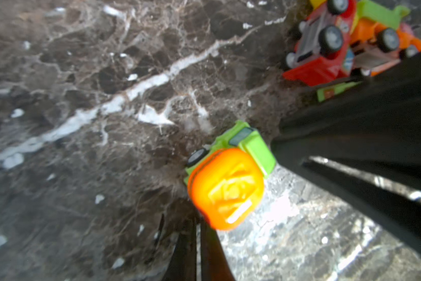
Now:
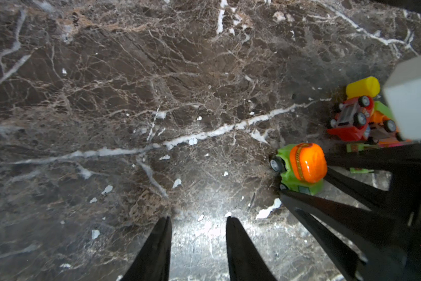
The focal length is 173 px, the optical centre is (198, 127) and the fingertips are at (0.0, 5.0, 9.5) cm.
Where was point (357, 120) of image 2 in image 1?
[326, 43]
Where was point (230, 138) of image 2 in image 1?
[94, 134]
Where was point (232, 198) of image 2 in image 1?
[120, 234]
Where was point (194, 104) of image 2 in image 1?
out of view
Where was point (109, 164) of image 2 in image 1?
out of view
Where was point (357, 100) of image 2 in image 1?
[326, 6]
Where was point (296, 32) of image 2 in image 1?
out of view
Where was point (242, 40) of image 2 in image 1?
out of view
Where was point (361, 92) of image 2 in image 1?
out of view
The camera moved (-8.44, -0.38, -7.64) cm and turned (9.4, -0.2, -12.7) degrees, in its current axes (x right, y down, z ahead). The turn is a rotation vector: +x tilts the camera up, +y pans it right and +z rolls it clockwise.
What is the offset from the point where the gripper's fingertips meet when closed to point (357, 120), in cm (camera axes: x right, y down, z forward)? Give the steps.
Match in image 1: (326, 43)
Lens distortion: small
Without the rotation = (326, 43) rotated by (-9.4, 0.2, 12.7) degrees = (332, 103)
Parallax in x = 332 - 357 = -25 px
Pixels from centre = 332 - 198 = 134 px
Depth = (focal length · move right - pixels from centre · move ahead) / parallax = (173 · (-8.44) - 134 · (-7.64)) / (-25) = (-1460.12 - (-1023.76)) / (-25) = -436.36 / (-25) = 17.5 cm
Right of the camera ≈ 16.2 cm
Down from the camera ≈ -0.6 cm
From the fingertips = (right, down, depth) - fingertips = (16.2, -0.6, 17.5) - (0.0, 5.0, 9.5) = (16.2, -5.6, 8.0) cm
Between the fingers? no
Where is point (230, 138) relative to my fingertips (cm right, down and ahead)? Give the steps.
Match in image 1: (94, 134)
Lens distortion: small
Without the rotation = (94, 134) rotated by (-9.4, 0.2, 12.7) degrees = (92, 139)
Parallax in x = 92 - 230 = -138 px
Pixels from centre = 92 - 198 = -106 px
Depth = (focal length · move right - pixels from centre · move ahead) / parallax = (173 · (-8.44) - (-106) · (-7.64)) / (-138) = (-1460.12 - 809.84) / (-138) = -2269.96 / (-138) = 16.4 cm
Right of the camera = (x - centre x) · depth / focal length = (230 - 198) · 16.4 / 173 = 3.0 cm
Down from the camera = (y - centre y) · depth / focal length = (138 - 127) · 16.4 / 173 = 1.0 cm
From the fingertips = (right, down, depth) - fingertips = (3.0, 1.0, 16.4) - (0.0, 5.0, 9.5) = (3.0, -4.0, 6.9) cm
Between the fingers? no
